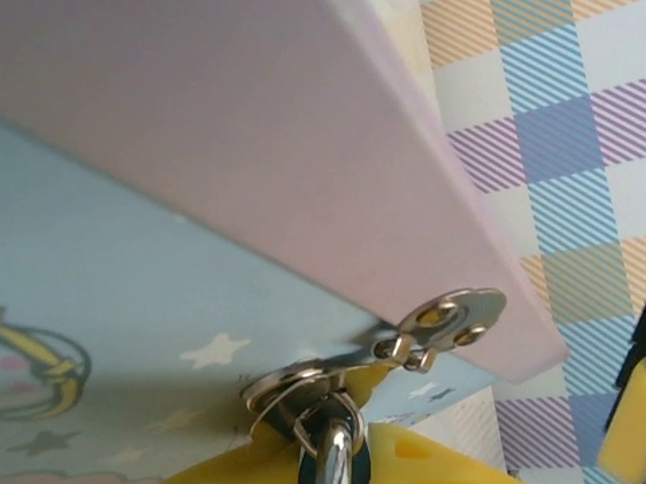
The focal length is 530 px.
distance camera the surface at (266, 448)
Round it. Depth: 3 inches.
How much distance separates the camera from the surface at (512, 191)? Round it. It's 26 inches away.
Looking at this photo, what's the depth of the surface at (400, 30)? Round it. I'd say 21 inches.
For this image, determine the depth of the surface at (583, 459). Round it. I'd estimate 25 inches.
What distance is the surface at (631, 24) from the camera at? Round it. About 24 inches from the camera.
Checking: how far is the surface at (512, 191) from the surface at (266, 448)? Round it. About 25 inches.
